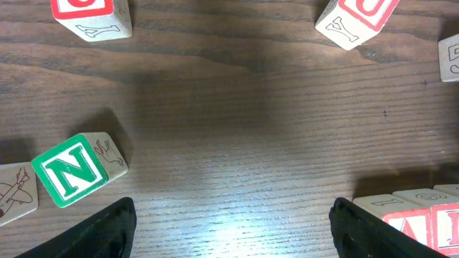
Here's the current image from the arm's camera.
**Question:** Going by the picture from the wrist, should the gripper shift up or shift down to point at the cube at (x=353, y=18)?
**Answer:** up

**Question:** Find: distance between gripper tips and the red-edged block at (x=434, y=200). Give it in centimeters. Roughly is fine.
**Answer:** 14 cm

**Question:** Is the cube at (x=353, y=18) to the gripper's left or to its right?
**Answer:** right

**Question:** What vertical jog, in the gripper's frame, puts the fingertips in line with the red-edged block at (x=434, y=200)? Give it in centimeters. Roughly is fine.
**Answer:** down 3 cm

